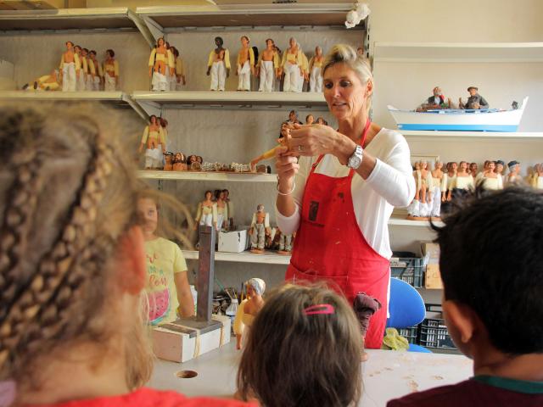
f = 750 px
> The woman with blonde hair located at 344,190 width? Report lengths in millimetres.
~386 millimetres
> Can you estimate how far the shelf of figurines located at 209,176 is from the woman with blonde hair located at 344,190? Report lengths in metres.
~1.259 metres
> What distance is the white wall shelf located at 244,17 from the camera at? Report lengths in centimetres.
~341.6 centimetres
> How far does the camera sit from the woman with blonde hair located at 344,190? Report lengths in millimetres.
~2147 millimetres
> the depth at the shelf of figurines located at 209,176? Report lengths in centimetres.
~330.5 centimetres
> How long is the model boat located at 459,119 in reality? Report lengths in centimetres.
~53.1 centimetres
